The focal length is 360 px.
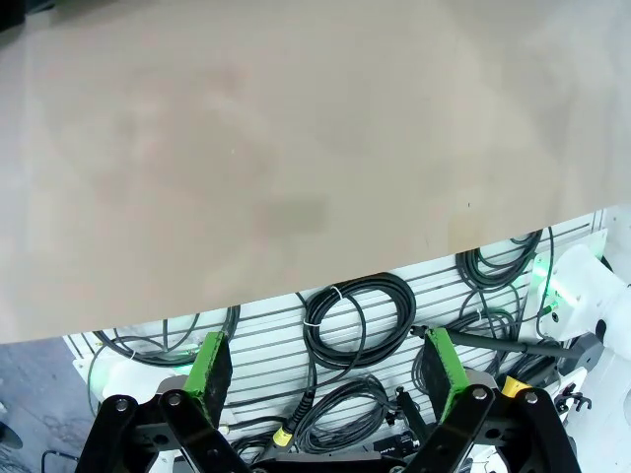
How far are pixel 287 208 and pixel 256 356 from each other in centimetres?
33.2

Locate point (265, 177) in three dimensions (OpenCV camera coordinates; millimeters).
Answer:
(-39, -50, 281)

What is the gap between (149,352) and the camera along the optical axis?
0.49m

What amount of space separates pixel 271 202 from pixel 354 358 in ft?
1.18

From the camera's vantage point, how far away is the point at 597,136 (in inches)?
12.60

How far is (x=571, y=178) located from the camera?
1.108ft

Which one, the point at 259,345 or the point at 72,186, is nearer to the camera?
the point at 72,186

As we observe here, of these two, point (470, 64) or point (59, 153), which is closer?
point (59, 153)

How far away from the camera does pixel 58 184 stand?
247mm

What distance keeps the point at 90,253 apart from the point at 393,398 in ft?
2.00

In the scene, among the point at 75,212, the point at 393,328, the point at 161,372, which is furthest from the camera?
the point at 393,328

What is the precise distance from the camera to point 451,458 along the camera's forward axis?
0.220 ft

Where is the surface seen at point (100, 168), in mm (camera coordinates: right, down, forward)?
(-175, -59, 250)

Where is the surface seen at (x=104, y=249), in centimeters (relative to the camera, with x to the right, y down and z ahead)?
(-18.8, 0.9, 28.0)

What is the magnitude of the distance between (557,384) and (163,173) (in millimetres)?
969

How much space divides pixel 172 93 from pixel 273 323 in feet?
1.21

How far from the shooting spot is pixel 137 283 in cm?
29.9

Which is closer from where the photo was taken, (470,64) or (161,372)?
(470,64)

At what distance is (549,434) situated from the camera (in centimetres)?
6.8

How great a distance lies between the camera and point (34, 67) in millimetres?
200

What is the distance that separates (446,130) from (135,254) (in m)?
0.29

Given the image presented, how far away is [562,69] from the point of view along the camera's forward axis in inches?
10.98

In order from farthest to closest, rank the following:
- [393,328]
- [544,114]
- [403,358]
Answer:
1. [403,358]
2. [393,328]
3. [544,114]
